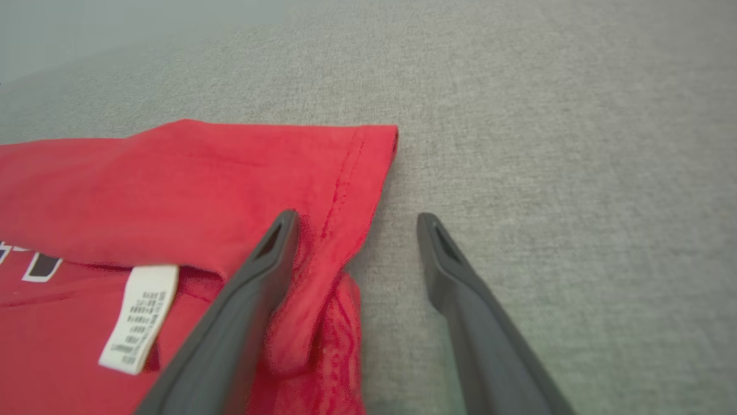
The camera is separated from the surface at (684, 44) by 0.147 m.
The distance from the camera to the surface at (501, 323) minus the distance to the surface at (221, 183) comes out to -0.062 m.
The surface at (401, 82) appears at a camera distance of 0.161 m.
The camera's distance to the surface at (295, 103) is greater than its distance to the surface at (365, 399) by 0.081 m.
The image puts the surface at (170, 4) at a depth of 0.566 m.
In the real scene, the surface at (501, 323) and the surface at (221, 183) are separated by 0.118 m, point to point.
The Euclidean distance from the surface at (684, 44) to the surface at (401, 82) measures 0.145 m.
